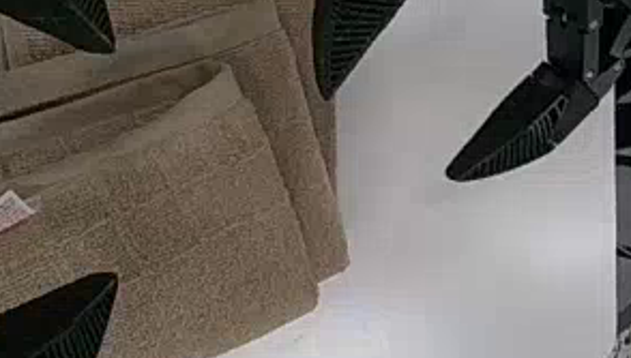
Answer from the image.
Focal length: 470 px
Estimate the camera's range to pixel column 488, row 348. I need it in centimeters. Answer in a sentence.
Looking through the camera, pixel column 488, row 348 is about 43.5 cm away.

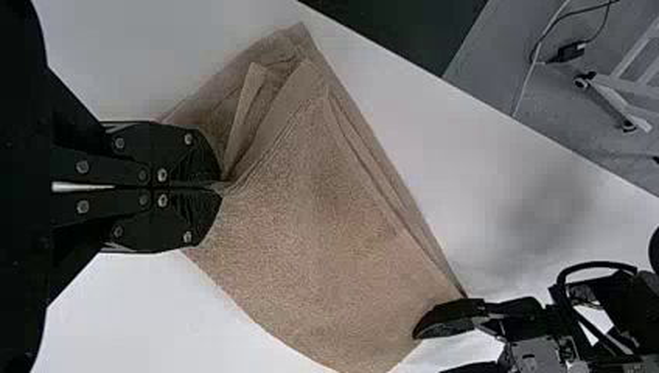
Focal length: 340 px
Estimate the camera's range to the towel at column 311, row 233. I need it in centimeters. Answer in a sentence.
Looking through the camera, the towel at column 311, row 233 is about 29.7 cm away.

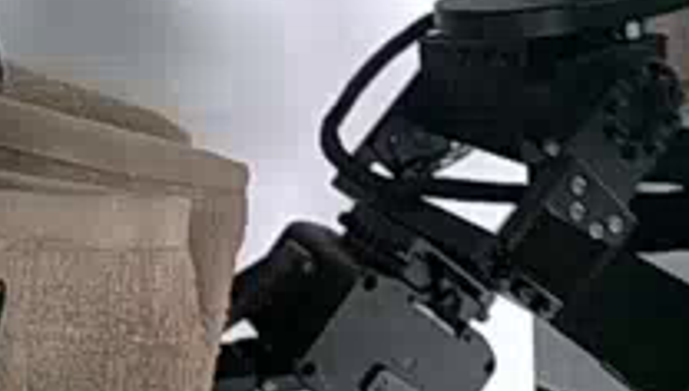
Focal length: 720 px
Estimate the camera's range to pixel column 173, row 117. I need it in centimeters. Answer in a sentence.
Looking through the camera, pixel column 173, row 117 is about 33.7 cm away.

